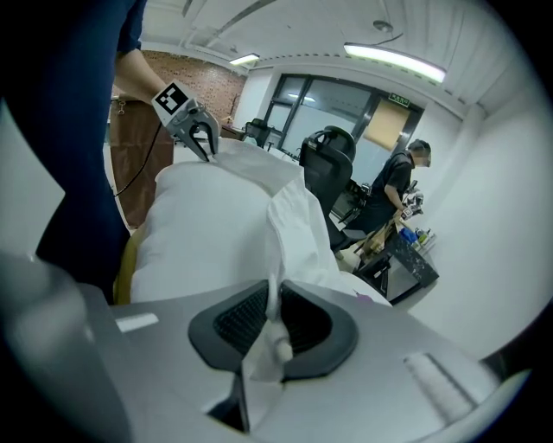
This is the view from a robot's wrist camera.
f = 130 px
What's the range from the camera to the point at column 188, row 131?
That's 9.3 in.

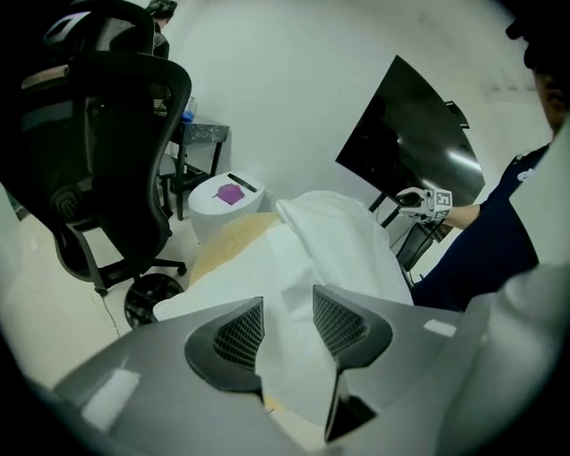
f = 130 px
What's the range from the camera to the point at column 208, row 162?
That's 46.4 in.

